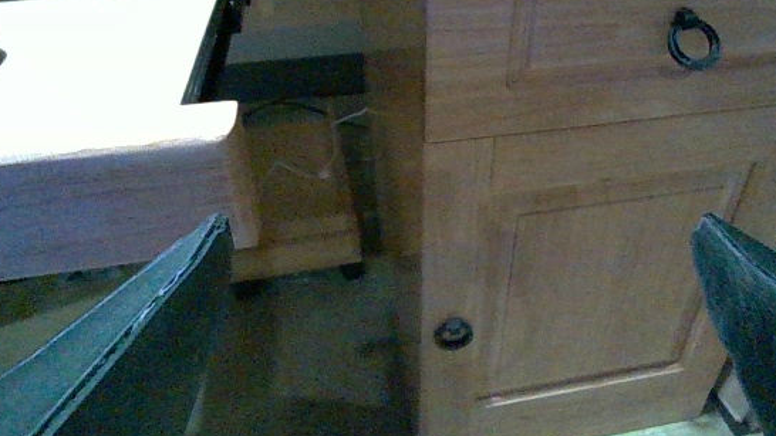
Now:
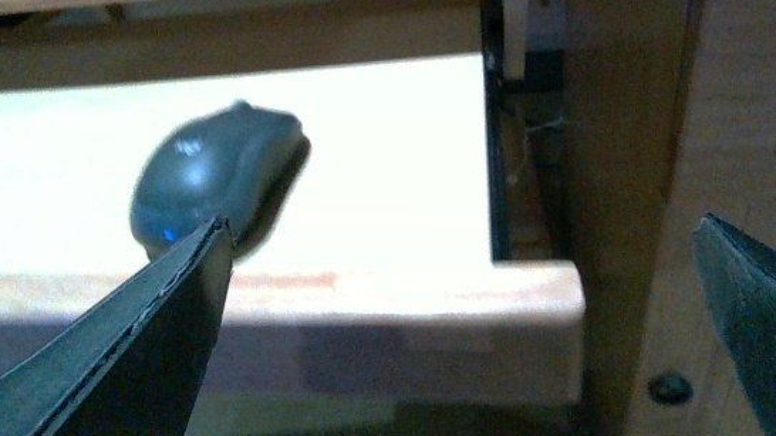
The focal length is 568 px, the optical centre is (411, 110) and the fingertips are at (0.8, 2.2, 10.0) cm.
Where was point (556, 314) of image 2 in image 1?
[207, 139]
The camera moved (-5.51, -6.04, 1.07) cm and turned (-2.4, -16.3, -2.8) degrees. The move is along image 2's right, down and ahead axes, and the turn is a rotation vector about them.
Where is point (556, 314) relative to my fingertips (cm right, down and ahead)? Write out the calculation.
In image 1: (207, 139)
Lens distortion: small
Without the rotation = (207, 139) rotated by (2.4, 16.3, 2.8) degrees = (376, 108)
Shift in y = 108 − 314 = -206 px
Pixels from centre = 108 − 110 = -2 px
Depth = (focal length × move down − pixels from centre × move ahead) / shift = (568 × (-6.04) − (-2) × 1.07) / (-206) = (-3430.72 − (-2.14)) / (-206) = -3428.58 / (-206) = 16.6 cm
Right of the camera = (x − centre x) × depth / focal length = (556 − 411) × 16.6 / 568 = 4.2 cm
Down from the camera = (y − centre y) × depth / focal length = (314 − 110) × 16.6 / 568 = 6.0 cm
Offset = (right, down, depth) − fingertips = (4.2, 6.0, 16.6) − (0.8, 2.2, 10.0) = (3.4, 3.8, 6.6) cm
Between the fingers? no
